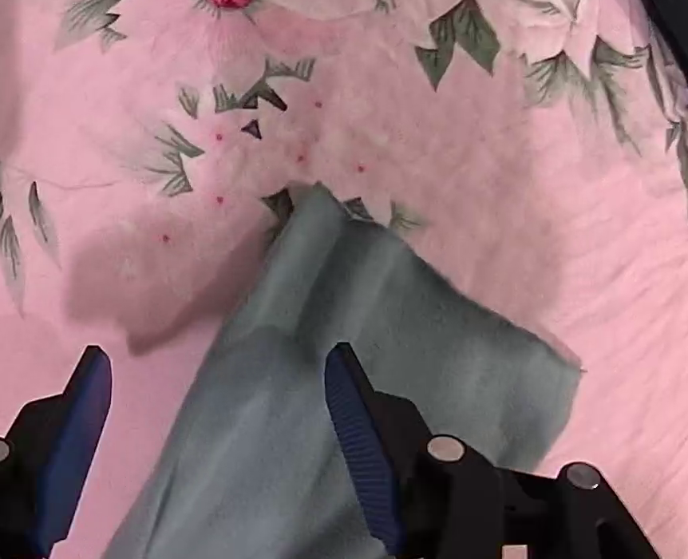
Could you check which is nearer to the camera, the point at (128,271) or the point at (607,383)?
the point at (128,271)
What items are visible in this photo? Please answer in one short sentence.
A grey piece of fabric, a pink floral cloth and the fingers of a gripper are visible.
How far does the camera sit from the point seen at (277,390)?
131 millimetres
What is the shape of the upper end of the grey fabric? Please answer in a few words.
Angular, with a pointed corner
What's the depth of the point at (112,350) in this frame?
128 millimetres
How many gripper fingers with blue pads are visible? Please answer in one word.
Two
